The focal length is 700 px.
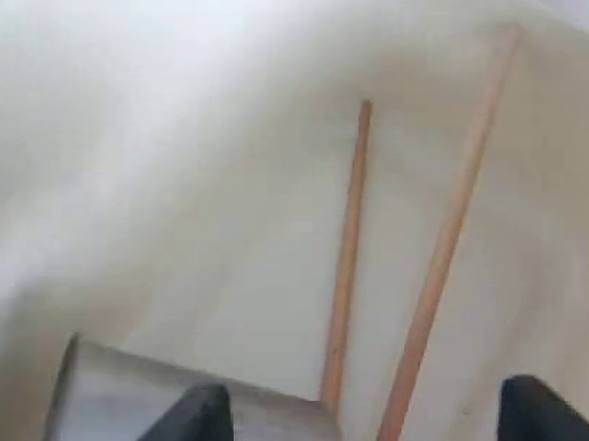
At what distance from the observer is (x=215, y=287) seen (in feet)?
0.926

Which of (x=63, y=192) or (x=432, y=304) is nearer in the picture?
(x=63, y=192)

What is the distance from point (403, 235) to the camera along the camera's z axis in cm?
29.0

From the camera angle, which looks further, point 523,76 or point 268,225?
point 268,225

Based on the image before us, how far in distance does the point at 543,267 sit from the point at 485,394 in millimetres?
60

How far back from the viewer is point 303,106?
0.306 metres

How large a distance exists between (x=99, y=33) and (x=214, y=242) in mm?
105

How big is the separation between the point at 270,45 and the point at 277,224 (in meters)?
0.071

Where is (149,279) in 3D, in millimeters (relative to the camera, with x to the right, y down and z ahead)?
(-56, 23, 282)

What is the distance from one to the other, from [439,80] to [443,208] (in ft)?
0.173

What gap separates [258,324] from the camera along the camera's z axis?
0.276m

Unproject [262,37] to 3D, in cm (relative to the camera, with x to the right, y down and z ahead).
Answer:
(-1.1, -6.8, 26.6)

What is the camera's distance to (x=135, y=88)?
0.768 feet

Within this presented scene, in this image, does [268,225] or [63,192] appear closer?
[63,192]

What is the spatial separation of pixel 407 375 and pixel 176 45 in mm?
145

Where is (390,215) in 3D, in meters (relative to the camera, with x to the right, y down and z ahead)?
(0.040, -0.002, 0.294)

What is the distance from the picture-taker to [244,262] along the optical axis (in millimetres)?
286

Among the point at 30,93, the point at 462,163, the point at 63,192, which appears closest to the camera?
the point at 30,93

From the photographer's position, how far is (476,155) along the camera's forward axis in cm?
29.5

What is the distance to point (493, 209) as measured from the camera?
0.294 m

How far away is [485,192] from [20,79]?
0.614ft

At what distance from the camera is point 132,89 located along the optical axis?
0.233 meters

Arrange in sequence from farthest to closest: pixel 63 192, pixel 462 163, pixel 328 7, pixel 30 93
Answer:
pixel 462 163
pixel 328 7
pixel 63 192
pixel 30 93
